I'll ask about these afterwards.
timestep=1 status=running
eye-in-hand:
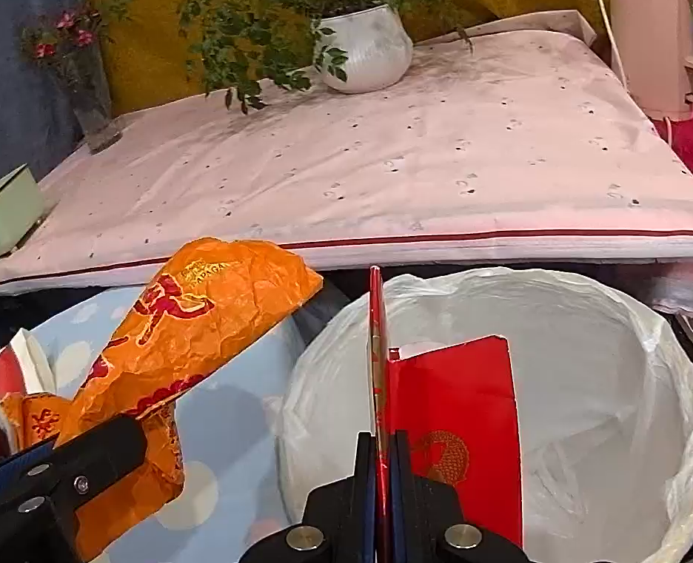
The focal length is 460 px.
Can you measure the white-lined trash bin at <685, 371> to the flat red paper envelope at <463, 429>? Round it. ~0.17m.
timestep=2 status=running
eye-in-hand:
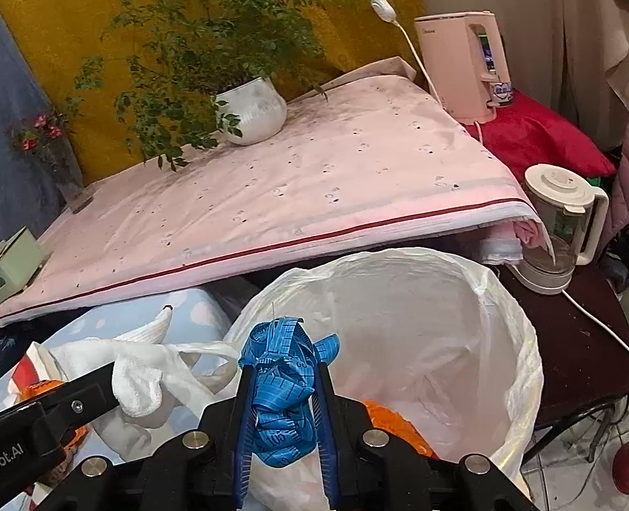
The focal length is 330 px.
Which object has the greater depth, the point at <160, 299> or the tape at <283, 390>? The point at <160, 299>.
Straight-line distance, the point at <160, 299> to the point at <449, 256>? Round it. ~0.35m.
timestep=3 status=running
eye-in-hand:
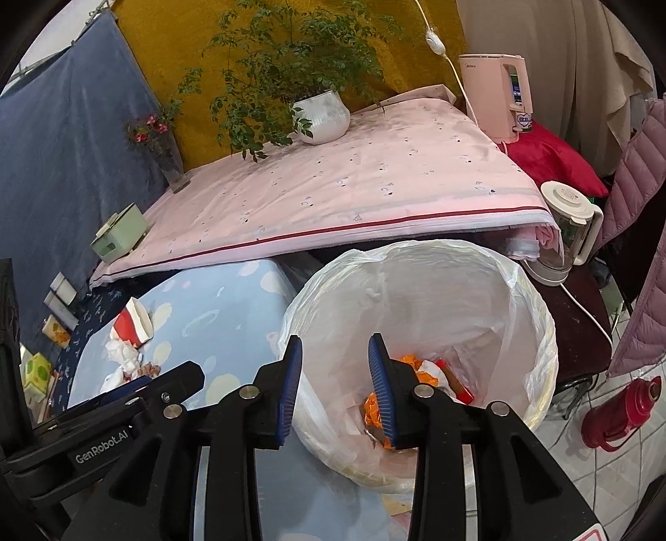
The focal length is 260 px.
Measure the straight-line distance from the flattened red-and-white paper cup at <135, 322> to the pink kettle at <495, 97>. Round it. ~0.90m.
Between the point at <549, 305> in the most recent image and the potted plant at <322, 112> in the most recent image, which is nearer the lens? The point at <549, 305> in the most recent image.
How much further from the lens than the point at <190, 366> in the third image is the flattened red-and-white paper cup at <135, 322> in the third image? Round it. ~0.21m.
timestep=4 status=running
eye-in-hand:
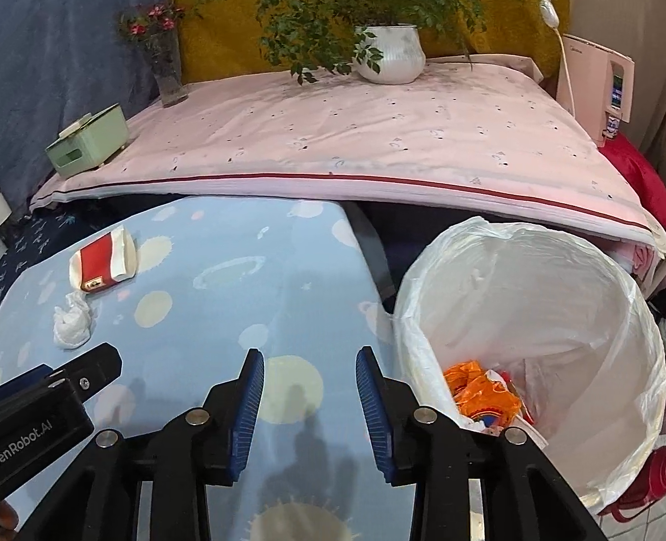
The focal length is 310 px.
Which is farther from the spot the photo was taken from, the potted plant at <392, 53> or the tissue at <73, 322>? The potted plant.
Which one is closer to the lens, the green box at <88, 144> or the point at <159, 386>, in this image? The point at <159, 386>.
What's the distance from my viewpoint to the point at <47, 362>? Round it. ~0.23m.
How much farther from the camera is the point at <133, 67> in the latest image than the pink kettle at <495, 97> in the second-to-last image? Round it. 0.37m.
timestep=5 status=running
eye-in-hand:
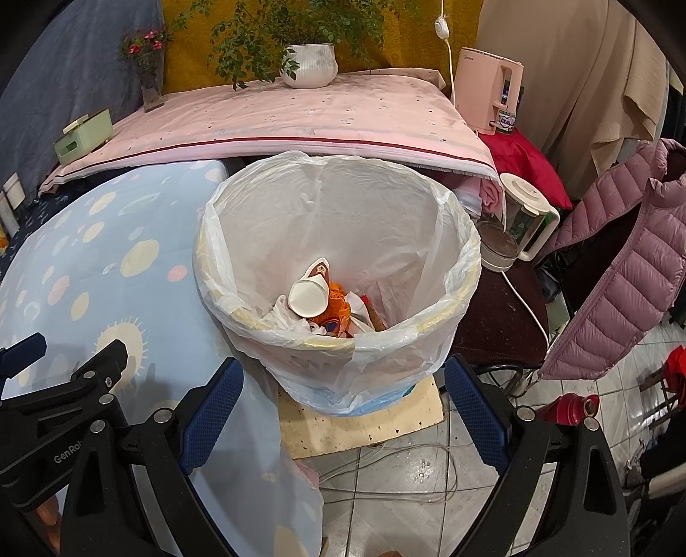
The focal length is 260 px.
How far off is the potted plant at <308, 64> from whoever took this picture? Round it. ~0.50m.
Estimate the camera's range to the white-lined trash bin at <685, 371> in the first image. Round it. ~0.21m.
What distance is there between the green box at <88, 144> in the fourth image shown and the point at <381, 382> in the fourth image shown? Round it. ~0.71m.
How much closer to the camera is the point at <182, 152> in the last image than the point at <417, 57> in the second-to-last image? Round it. 0.19m.
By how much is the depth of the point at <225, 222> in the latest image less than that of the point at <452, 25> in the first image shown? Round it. 0.57m.
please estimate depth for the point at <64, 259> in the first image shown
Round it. ~0.53m.
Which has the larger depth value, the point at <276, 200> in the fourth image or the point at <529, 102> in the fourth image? The point at <529, 102> in the fourth image.
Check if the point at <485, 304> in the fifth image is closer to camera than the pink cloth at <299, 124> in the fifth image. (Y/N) N.
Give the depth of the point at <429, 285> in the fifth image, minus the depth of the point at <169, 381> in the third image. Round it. 0.16m.
